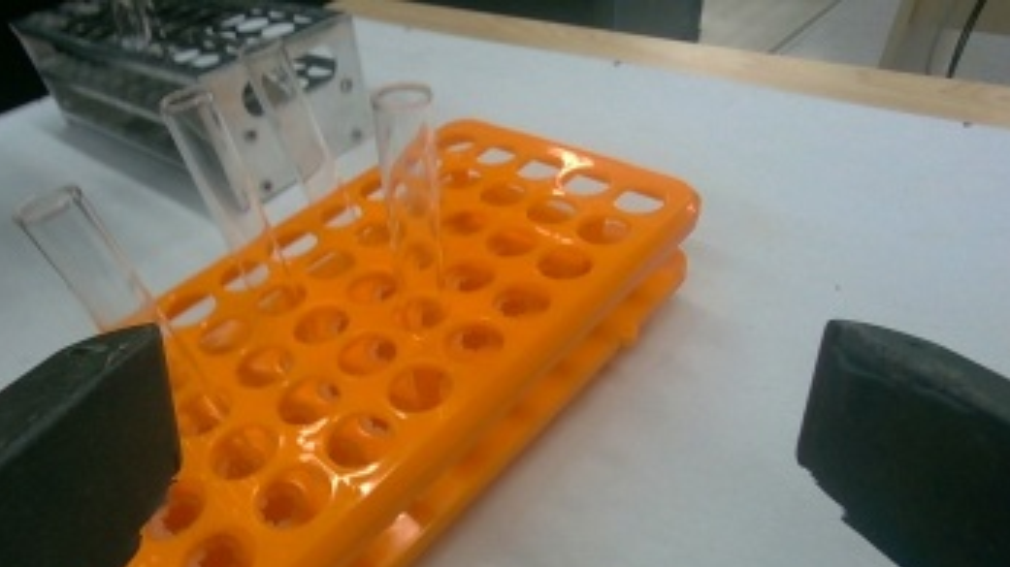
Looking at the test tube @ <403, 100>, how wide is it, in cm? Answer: The real-world width of the test tube @ <403, 100> is close to 1.4 centimeters.
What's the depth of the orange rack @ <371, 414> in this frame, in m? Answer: In this image, the depth of the orange rack @ <371, 414> is roughly 0.172 meters.
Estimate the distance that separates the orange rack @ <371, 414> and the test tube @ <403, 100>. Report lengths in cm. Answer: Measured point to point, the orange rack @ <371, 414> and the test tube @ <403, 100> are 8.1 centimeters apart.
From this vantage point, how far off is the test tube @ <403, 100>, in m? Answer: Measured from the camera, the test tube @ <403, 100> is 0.153 meters away.
